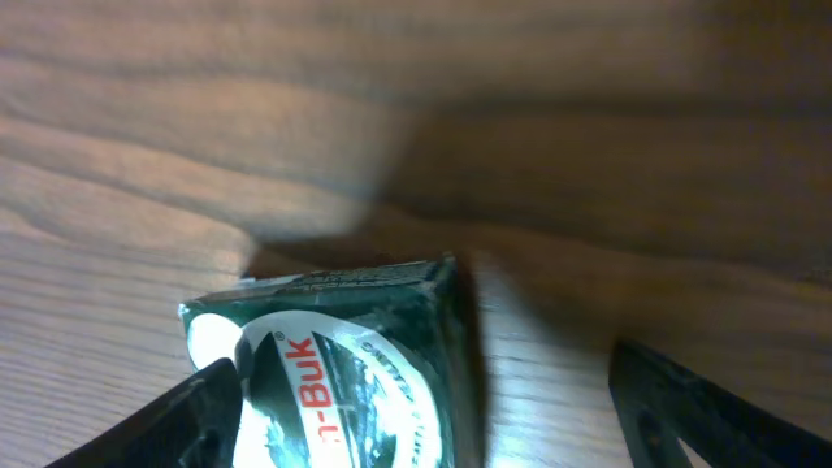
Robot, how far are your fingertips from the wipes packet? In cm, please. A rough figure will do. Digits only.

2

